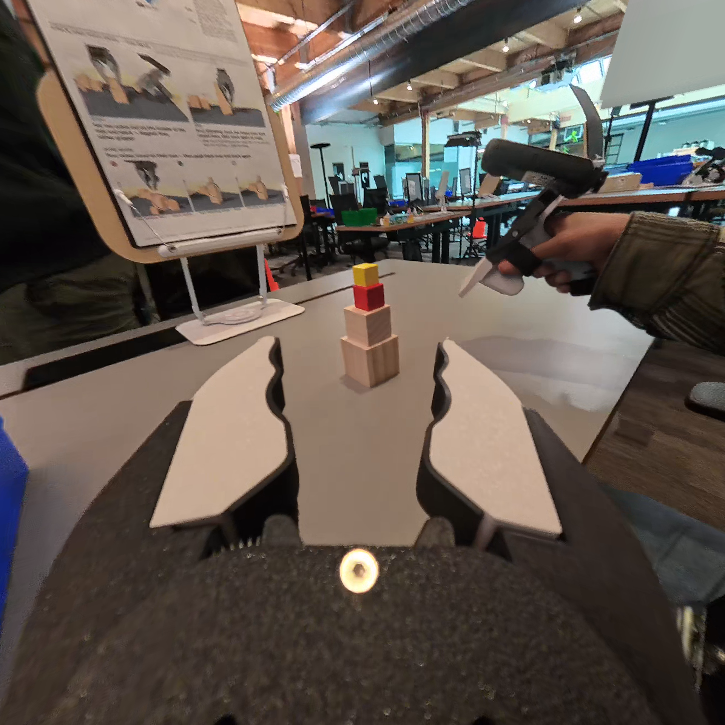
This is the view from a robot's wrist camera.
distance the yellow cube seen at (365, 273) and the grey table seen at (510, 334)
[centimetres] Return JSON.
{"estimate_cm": 25.9}
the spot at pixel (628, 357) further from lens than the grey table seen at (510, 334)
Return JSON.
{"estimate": false}
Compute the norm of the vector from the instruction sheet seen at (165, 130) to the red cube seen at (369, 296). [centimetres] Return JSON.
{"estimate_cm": 43.0}
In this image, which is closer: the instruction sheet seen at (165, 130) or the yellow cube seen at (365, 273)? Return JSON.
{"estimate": "yellow cube"}
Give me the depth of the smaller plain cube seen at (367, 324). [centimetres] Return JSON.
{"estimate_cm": 33.3}
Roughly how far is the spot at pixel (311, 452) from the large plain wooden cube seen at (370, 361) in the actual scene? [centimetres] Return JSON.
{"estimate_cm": 12.3}
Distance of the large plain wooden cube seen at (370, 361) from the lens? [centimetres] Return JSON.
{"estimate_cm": 34.8}
